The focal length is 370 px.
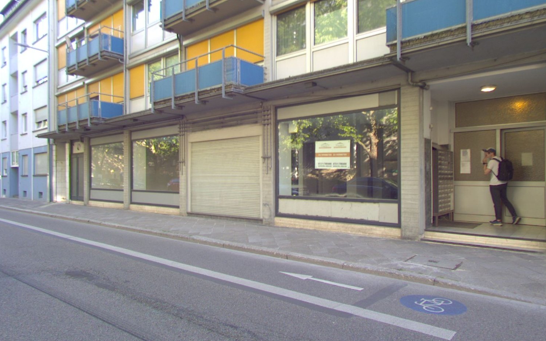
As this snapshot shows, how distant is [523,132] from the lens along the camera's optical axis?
29.3 ft

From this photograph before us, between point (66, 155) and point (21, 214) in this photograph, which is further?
point (66, 155)

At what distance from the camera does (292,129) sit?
1052 cm

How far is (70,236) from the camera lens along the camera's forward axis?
9865 millimetres

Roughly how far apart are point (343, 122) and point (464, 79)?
11.4 ft

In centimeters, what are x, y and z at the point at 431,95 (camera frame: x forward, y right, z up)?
(849, 360, 166)

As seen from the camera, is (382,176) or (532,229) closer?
(532,229)

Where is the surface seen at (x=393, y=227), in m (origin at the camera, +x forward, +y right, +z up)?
(8.37, 2.72, -1.25)

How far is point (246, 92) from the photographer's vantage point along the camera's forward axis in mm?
9739

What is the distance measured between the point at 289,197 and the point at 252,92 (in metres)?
2.97

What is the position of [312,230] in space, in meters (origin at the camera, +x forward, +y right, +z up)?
(9.62, 1.04, -1.52)

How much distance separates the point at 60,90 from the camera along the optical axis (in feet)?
66.5

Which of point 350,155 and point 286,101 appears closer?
point 350,155

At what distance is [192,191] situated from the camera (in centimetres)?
1284

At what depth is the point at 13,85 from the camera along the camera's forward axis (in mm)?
26595

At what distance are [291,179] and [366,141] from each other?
17.8 ft

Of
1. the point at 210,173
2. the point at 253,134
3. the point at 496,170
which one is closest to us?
the point at 496,170

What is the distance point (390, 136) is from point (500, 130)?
7.82 meters

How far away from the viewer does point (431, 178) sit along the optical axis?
8.35 meters

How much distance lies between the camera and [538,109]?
8.72m

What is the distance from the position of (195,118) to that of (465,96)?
8.18 metres

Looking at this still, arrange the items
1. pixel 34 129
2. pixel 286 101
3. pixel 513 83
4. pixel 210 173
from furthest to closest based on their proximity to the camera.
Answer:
pixel 34 129 → pixel 210 173 → pixel 286 101 → pixel 513 83

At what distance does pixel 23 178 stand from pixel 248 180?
2066cm
